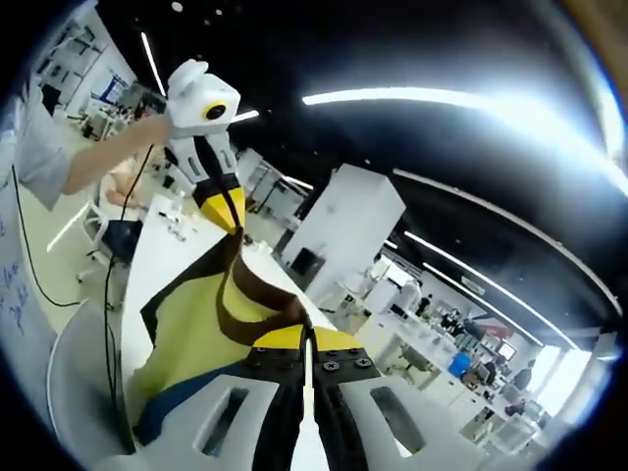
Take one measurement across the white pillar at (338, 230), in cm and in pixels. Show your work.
True size ≈ 139.9 cm
Edges: (310, 212), (374, 254)
Size in pixels = √((374 - 310)² + (254 - 212)²) = 77 px
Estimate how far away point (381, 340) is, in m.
2.205
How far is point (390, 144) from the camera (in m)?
2.663
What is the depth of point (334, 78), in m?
2.062
